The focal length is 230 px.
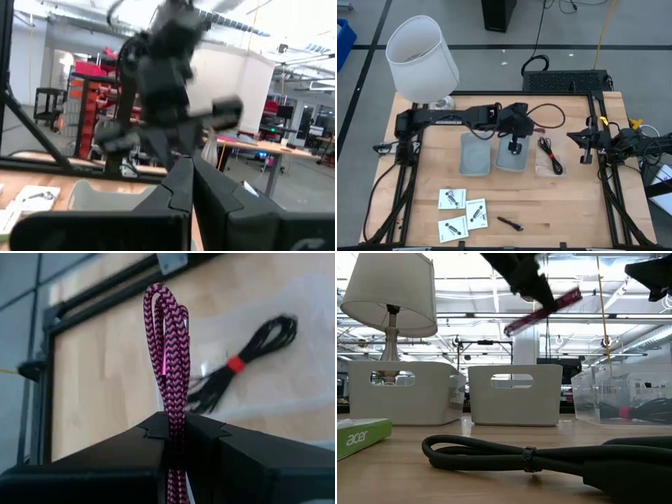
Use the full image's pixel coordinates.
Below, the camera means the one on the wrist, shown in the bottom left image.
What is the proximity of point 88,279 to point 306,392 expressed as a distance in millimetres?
487

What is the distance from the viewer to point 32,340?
1.85m

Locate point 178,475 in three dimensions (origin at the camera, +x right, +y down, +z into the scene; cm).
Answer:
(0.4, 3.9, 9.0)

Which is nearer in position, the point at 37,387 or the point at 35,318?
the point at 37,387

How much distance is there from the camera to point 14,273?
2.37 m

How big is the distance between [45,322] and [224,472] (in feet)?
1.76

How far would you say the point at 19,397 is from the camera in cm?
166.1

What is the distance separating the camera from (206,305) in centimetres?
37.9

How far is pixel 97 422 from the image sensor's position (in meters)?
0.37

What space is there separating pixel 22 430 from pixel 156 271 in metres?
1.61

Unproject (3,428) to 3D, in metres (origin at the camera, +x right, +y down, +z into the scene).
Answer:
(-1.243, 0.379, 1.606)

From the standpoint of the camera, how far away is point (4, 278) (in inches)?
94.91

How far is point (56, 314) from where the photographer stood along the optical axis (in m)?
0.48

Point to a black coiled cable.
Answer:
[241,367]

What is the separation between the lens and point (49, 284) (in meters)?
2.05

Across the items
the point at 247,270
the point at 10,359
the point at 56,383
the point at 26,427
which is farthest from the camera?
the point at 10,359

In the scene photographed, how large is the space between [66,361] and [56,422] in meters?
0.12

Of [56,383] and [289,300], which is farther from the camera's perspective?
[56,383]
